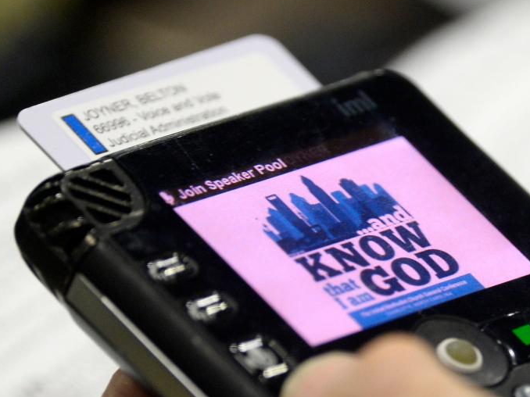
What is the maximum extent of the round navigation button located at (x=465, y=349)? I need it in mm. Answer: Around 17 mm.
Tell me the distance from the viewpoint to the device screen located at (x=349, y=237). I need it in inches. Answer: Around 11.8 in.
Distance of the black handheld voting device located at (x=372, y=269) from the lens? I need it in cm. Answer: Around 29.7 cm.
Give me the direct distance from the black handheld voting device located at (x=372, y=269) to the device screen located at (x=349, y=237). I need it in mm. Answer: Around 8 mm.
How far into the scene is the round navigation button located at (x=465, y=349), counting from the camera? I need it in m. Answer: Around 0.289 m.
